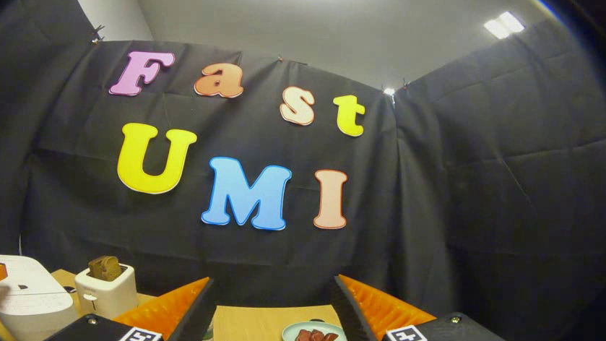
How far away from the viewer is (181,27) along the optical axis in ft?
6.85

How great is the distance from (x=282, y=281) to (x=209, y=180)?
0.57 meters

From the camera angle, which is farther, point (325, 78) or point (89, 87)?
point (325, 78)

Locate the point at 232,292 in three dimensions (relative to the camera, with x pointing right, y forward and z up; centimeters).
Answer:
(-27.0, 79.3, -55.9)

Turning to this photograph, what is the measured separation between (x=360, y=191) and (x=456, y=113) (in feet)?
2.27

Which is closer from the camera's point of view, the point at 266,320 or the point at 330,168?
the point at 266,320

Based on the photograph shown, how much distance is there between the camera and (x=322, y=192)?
1067 mm

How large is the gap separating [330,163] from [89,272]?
109.2cm

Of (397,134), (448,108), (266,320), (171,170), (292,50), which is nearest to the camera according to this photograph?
(266,320)

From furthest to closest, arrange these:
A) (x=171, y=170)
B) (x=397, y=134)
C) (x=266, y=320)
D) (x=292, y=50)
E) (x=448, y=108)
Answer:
1. (x=292, y=50)
2. (x=397, y=134)
3. (x=448, y=108)
4. (x=171, y=170)
5. (x=266, y=320)

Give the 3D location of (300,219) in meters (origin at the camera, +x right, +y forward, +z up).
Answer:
(-0.010, 0.989, -0.242)

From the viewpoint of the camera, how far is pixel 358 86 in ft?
4.82

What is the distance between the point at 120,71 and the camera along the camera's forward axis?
0.75 meters

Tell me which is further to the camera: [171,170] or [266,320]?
[171,170]

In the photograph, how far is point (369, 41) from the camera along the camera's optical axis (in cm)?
208.3

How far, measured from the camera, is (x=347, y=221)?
42.27 inches

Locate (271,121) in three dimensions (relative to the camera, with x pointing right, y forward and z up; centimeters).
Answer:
(-14.3, 108.1, 26.4)

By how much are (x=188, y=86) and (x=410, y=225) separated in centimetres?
126.5

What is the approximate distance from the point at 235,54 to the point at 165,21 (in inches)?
83.01

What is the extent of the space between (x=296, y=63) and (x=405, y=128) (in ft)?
2.59

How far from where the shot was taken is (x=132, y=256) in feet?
2.19

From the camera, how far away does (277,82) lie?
3.872 feet

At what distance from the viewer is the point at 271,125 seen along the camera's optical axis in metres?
1.08
